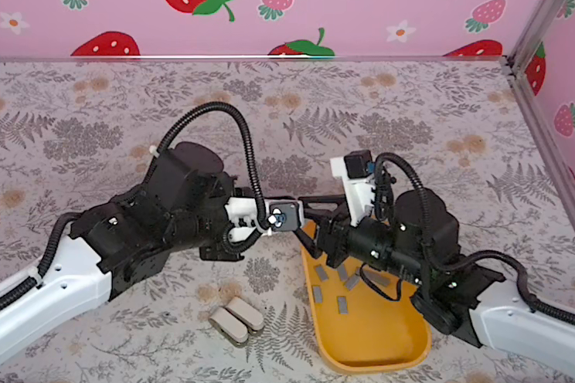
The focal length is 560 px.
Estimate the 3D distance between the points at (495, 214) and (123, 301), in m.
0.663
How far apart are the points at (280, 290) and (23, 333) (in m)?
0.520
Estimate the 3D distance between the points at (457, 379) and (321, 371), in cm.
19.8
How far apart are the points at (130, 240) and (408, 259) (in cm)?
34.7
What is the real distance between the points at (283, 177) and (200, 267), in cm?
23.3
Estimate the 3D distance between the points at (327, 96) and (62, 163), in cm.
55.0
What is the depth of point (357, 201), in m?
0.728
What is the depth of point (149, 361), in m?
0.845
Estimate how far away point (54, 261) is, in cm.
51.3
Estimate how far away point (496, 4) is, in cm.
117.1
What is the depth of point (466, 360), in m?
0.843
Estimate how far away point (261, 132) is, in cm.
111.9
